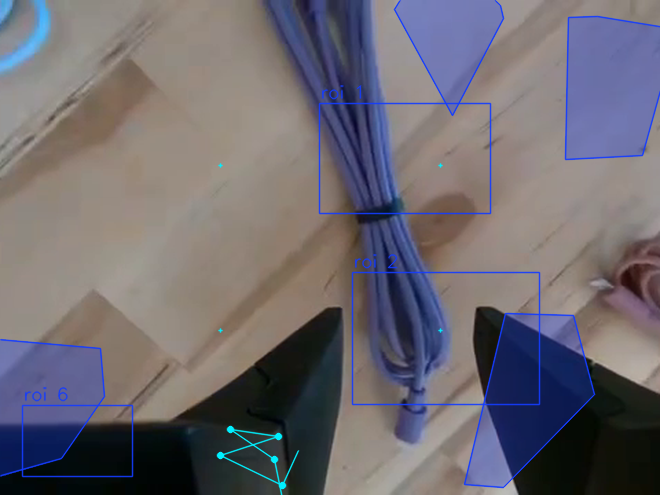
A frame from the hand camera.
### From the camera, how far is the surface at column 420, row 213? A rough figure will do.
16 centimetres

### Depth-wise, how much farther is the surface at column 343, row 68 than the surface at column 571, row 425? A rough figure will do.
9 centimetres

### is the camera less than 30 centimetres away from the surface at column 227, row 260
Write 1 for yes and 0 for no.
1

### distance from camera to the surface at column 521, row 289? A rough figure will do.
17 centimetres

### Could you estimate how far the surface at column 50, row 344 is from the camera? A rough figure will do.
16 centimetres

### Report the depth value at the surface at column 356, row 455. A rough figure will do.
17 centimetres

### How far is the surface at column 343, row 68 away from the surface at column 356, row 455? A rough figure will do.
14 centimetres

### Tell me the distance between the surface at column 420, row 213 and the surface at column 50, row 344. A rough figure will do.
13 centimetres

